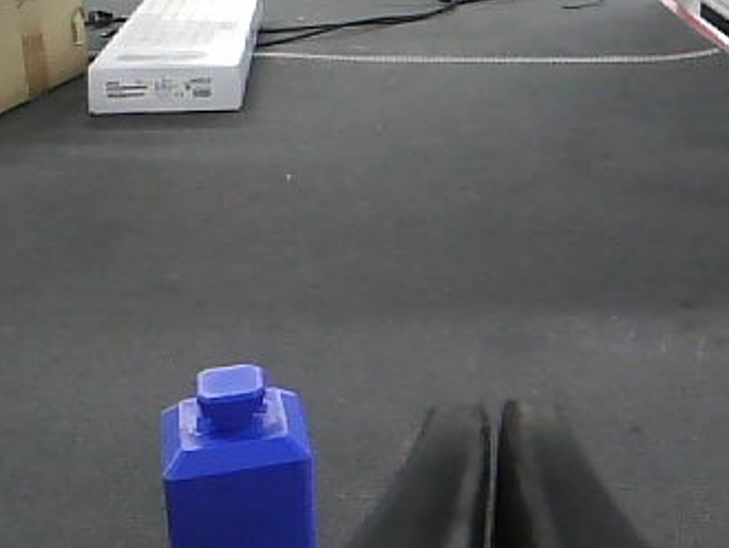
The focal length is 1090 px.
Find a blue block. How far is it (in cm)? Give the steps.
Location: (239, 467)
Edges: (169, 515), (314, 500)
Size in the image = √((314 − 169)² + (515 − 500)²) = 146 px
True size ≈ 4.4 cm
Depth = focal length × true size / size in the image = 1090 × 4.4 / 146 = 32.8 cm
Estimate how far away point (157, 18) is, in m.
1.238
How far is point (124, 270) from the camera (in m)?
0.669
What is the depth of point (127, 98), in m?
1.023
